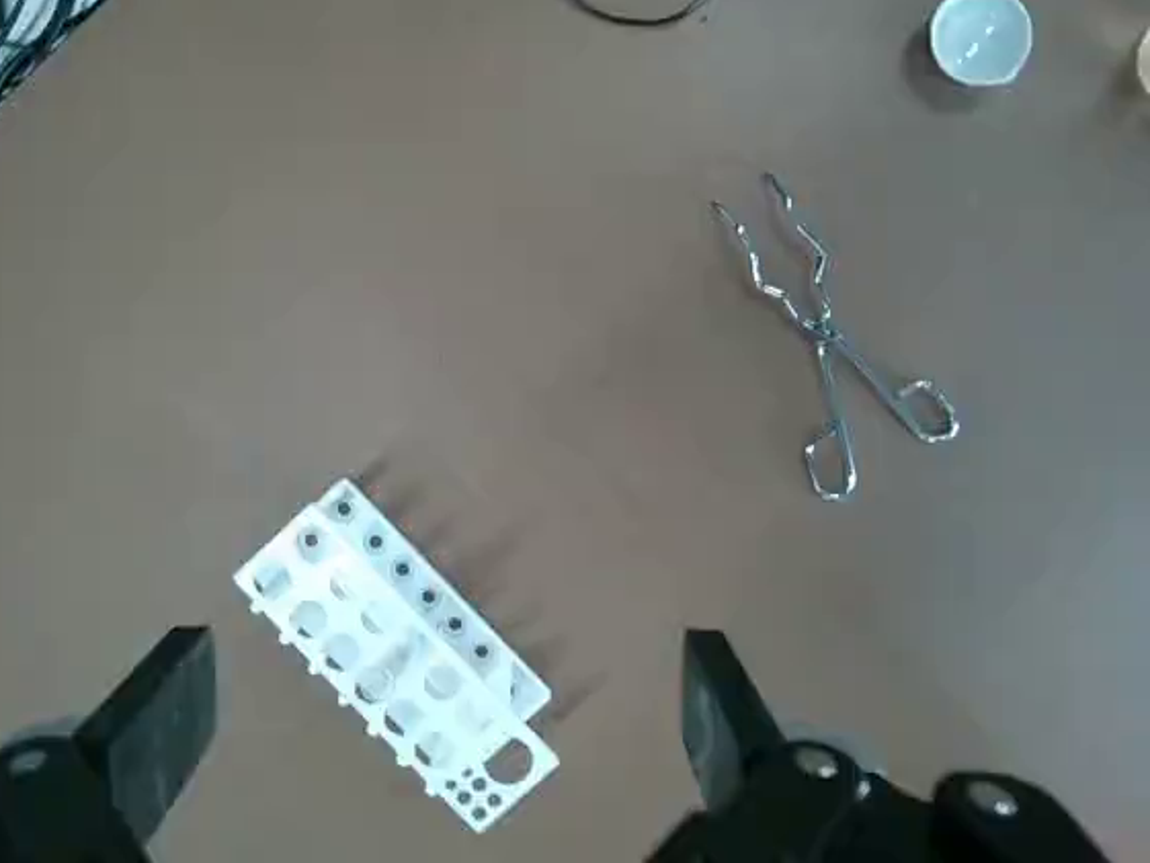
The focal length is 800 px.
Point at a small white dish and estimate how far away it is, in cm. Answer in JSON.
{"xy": [978, 23], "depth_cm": 52.7}
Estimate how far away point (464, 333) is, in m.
0.568
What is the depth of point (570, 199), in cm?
56.1
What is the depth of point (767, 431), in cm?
56.7
